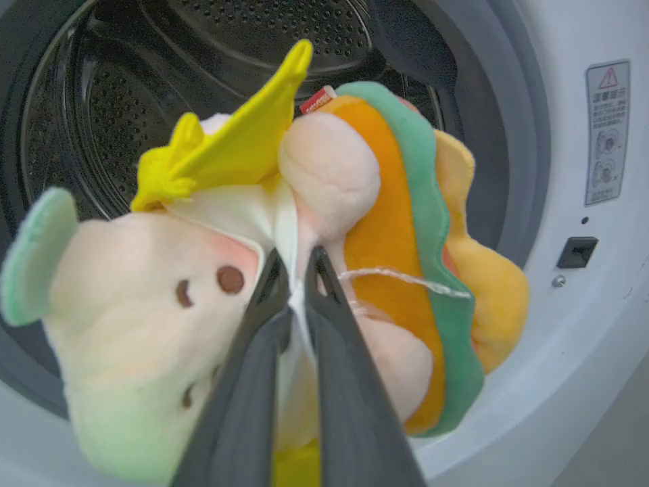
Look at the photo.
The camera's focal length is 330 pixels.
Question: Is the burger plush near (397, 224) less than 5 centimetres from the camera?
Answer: no

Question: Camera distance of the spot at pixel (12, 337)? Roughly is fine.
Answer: Around 17 centimetres.

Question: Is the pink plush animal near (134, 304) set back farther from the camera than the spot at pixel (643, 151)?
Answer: no

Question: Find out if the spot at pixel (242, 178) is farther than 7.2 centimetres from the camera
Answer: yes

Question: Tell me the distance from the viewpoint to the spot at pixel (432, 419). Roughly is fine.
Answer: Looks like 12 centimetres.

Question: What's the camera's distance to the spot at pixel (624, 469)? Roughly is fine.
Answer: Its depth is about 59 centimetres.

